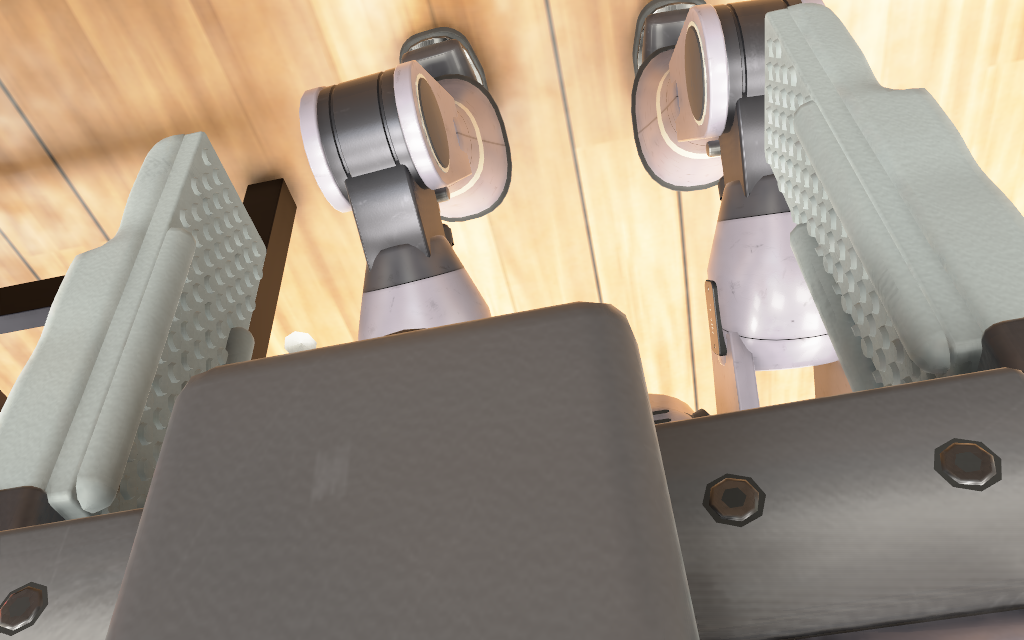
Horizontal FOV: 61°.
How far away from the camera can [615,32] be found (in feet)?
3.63

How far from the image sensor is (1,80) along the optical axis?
1.11m

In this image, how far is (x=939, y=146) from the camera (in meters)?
0.11

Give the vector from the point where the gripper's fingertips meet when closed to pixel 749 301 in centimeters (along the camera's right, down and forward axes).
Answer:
(19.3, 1.7, 54.1)

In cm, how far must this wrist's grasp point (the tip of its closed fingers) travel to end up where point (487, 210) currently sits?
93.8

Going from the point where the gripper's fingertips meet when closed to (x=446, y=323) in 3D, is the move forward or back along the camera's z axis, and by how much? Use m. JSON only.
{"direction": "forward", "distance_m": 0.556}

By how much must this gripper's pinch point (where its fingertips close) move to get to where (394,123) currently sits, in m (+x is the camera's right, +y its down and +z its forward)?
(-0.091, -0.126, 0.547)

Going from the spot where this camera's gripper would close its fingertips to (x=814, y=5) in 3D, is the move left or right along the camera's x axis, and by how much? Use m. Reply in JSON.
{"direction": "right", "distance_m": 0.051}

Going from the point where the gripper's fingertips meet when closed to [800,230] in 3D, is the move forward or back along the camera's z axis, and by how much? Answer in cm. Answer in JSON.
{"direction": "back", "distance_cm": 1.9}

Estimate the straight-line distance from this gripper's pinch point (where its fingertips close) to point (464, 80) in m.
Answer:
0.95

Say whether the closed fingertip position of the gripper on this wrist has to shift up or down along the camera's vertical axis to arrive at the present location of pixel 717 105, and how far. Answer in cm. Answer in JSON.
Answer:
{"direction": "up", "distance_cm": 14.0}

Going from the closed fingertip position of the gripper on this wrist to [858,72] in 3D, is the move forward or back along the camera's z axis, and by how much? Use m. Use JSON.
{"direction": "back", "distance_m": 0.032}

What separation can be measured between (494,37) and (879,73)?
51.6 cm

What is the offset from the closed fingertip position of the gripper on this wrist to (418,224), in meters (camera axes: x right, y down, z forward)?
(-0.074, -0.047, 0.568)

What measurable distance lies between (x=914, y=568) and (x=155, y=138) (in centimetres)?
125.7

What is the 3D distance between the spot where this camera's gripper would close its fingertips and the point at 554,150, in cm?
109.1

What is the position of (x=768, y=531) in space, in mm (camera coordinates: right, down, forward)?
(19, 16, 66)

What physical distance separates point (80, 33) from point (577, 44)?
614 millimetres

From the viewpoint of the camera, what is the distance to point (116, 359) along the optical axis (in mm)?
112

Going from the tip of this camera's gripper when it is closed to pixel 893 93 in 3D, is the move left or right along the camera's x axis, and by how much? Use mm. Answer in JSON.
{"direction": "right", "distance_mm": 54}
